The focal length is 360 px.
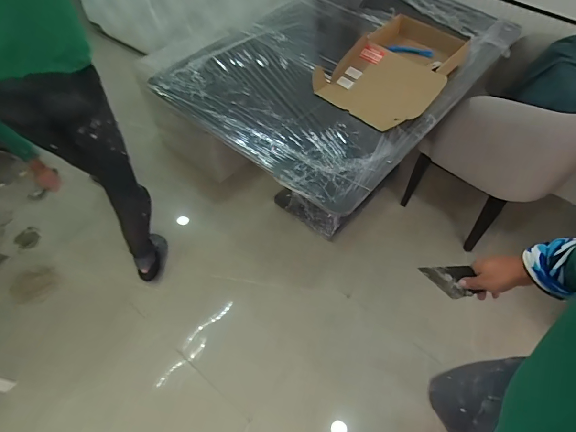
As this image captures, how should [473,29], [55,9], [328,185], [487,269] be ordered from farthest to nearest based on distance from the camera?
[473,29]
[55,9]
[328,185]
[487,269]

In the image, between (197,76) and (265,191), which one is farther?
(265,191)

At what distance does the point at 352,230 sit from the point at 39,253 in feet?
4.591

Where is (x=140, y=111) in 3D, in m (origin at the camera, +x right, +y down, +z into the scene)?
(-0.860, -0.619, 2.204)

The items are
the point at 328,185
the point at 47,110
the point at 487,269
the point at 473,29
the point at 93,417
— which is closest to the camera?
the point at 487,269

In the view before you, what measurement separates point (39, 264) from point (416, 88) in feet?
5.466

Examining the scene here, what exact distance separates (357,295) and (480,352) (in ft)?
1.644

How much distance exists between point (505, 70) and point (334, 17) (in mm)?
646

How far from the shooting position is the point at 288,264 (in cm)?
157.1

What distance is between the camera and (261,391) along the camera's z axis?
1.352 meters

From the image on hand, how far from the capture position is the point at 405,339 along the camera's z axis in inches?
54.47

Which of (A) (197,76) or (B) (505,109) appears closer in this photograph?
(B) (505,109)

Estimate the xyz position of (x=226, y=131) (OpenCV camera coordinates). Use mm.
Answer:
(-168, -236, 1021)

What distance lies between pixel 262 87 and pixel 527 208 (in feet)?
4.252

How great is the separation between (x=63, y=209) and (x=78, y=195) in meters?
0.090

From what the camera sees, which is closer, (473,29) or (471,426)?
(471,426)

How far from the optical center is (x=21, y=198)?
189.7 centimetres

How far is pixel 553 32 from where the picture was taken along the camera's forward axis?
1273 millimetres

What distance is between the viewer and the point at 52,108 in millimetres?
1147

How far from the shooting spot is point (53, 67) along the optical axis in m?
1.073

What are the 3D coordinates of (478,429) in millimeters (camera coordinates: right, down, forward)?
(338, 378, 611)

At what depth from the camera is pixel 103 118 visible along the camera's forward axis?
1239 millimetres

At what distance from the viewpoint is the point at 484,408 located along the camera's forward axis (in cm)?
61.6
